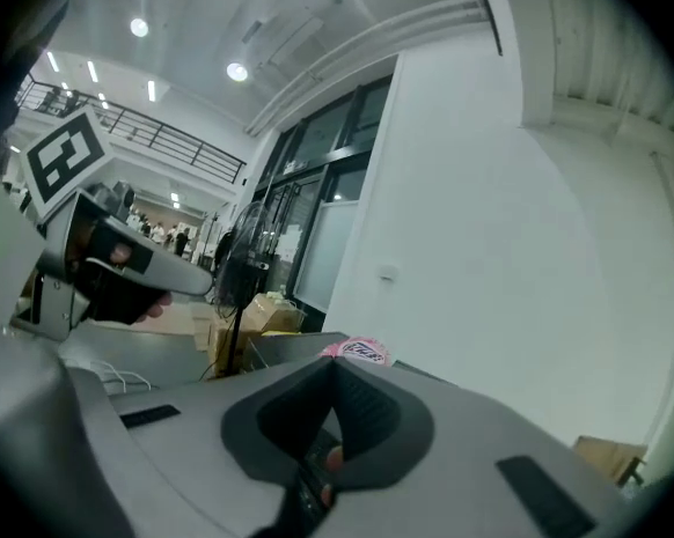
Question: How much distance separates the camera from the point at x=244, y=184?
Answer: Approximately 12.6 feet.

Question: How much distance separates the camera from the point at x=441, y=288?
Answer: Approximately 2.7 feet.

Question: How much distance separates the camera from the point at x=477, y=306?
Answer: Approximately 2.3 feet.

